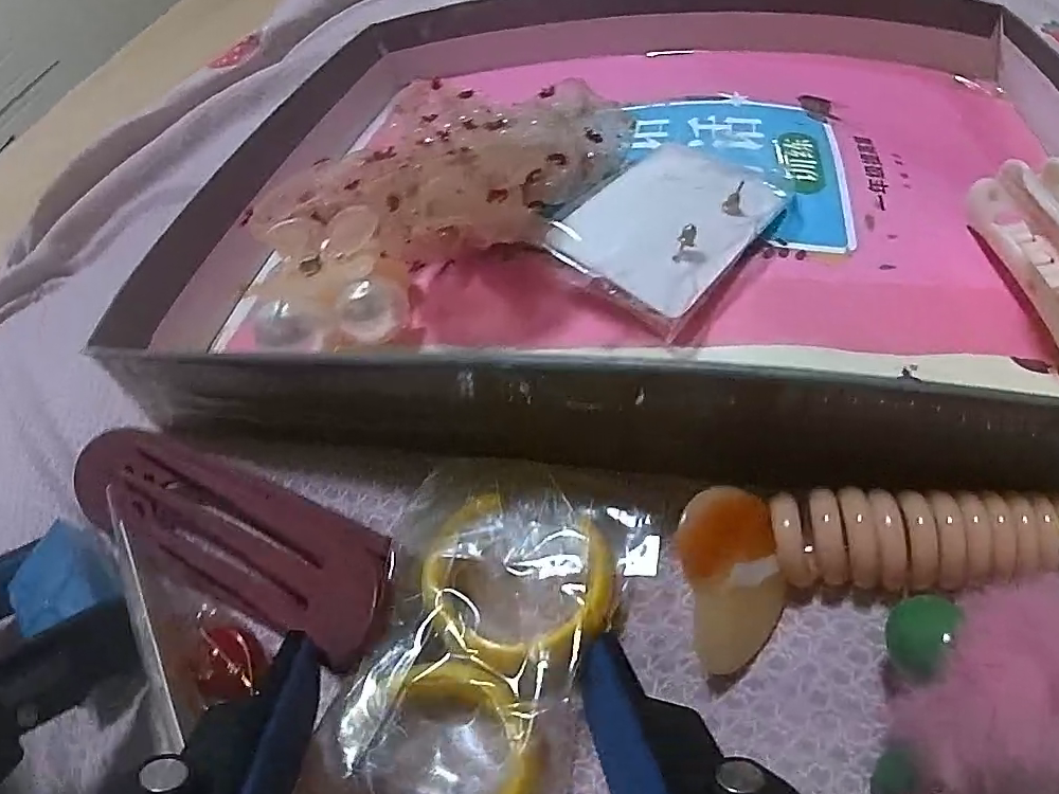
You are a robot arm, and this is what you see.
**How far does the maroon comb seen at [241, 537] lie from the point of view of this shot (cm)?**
14cm.

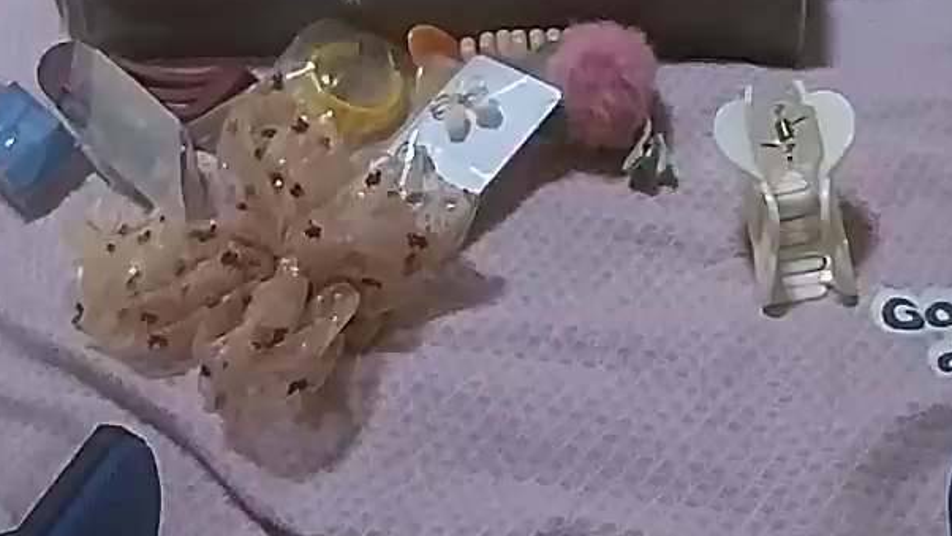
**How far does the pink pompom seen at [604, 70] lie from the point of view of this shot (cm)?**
30cm.

